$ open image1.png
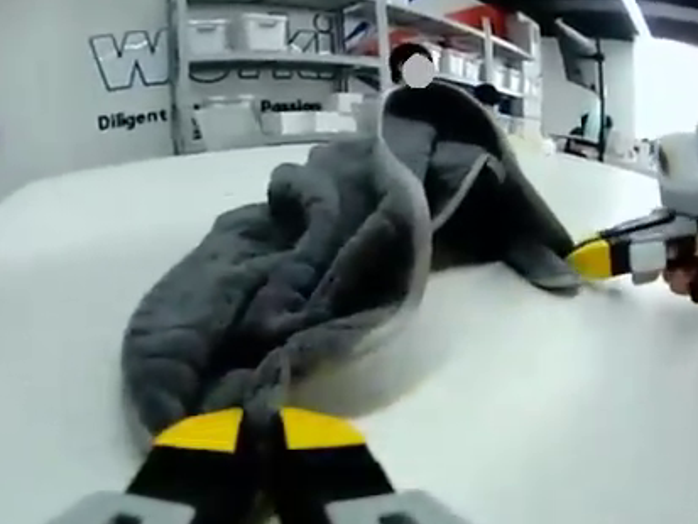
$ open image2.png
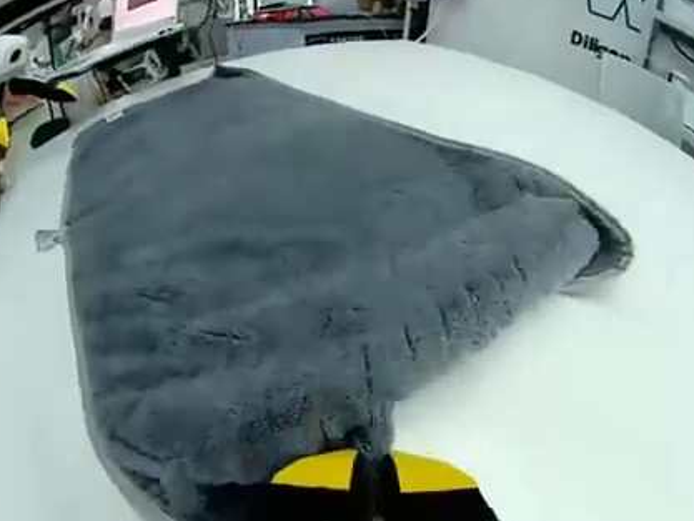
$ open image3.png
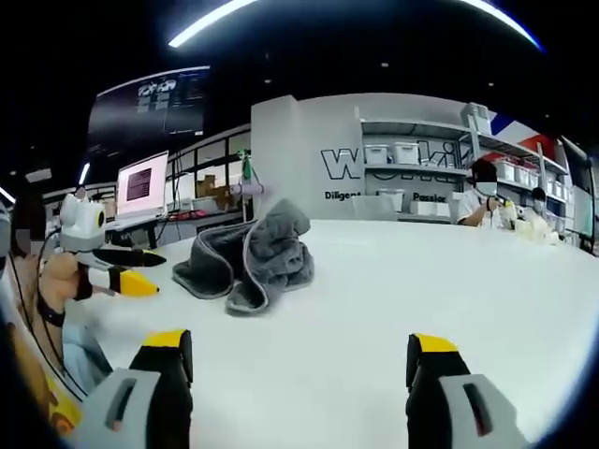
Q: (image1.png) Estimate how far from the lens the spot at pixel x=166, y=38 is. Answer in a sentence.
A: Its depth is about 1.95 m.
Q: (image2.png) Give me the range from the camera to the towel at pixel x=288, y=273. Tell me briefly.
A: Close to 0.19 m.
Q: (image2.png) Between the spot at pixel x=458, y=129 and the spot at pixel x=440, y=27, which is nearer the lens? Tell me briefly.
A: The spot at pixel x=458, y=129.
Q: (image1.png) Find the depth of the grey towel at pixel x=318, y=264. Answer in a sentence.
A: That's 0.17 m.
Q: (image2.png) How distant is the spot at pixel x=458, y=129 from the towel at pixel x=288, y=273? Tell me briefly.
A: Around 0.30 m.
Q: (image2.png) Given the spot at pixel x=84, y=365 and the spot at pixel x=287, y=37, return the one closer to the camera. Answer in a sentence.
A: It's the spot at pixel x=84, y=365.
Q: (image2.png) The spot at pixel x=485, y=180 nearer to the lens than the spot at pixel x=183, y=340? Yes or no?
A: No.
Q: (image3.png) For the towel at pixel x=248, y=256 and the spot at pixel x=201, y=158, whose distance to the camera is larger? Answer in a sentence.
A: The spot at pixel x=201, y=158 is further.
